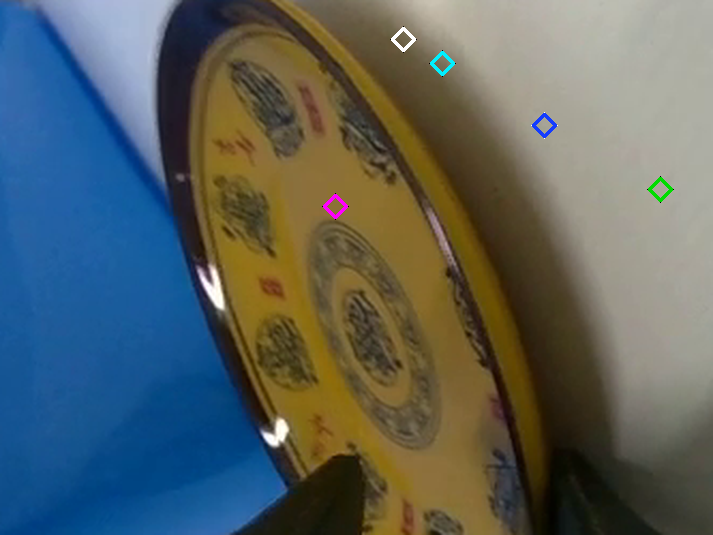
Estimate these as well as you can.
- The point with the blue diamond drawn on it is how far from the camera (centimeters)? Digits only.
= 11.7
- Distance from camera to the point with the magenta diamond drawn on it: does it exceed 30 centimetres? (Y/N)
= N
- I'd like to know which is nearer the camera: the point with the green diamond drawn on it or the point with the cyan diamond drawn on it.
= point with the green diamond drawn on it
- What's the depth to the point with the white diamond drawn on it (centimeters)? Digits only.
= 14.2
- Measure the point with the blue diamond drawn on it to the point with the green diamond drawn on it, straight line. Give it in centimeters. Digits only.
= 2.2
